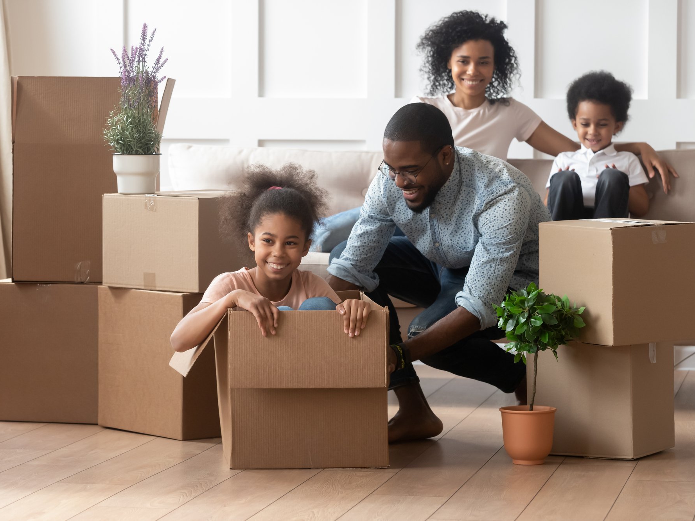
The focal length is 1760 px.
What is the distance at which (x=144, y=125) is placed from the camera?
4.42 m

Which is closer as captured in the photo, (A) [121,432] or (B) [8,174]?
(A) [121,432]

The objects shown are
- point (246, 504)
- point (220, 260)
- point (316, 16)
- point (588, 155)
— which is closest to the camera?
point (246, 504)

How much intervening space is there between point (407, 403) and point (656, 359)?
2.21 ft

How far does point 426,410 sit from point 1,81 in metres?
3.03

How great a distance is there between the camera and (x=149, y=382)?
4349 mm

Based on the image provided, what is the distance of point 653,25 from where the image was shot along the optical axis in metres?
6.71

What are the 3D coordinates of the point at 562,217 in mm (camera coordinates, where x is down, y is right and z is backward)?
(-131, 656, -5358)

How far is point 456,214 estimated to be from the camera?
420cm

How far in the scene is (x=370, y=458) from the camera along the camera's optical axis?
374 centimetres

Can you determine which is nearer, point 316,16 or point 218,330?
point 218,330

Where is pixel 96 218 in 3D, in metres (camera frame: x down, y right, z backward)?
(-0.11, -0.65, -4.56)

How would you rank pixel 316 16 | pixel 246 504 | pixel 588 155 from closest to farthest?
pixel 246 504 → pixel 588 155 → pixel 316 16

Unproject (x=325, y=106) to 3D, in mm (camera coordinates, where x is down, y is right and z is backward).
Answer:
(-624, -87, -7117)

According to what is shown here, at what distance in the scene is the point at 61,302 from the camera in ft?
15.2

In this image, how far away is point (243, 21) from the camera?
717cm

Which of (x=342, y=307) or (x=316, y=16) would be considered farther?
(x=316, y=16)

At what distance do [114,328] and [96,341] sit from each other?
0.63 ft

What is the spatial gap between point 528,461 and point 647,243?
21.5 inches

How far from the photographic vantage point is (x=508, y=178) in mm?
4089

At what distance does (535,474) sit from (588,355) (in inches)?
12.6

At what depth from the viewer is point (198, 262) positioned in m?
4.13

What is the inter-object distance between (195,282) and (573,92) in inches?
86.6
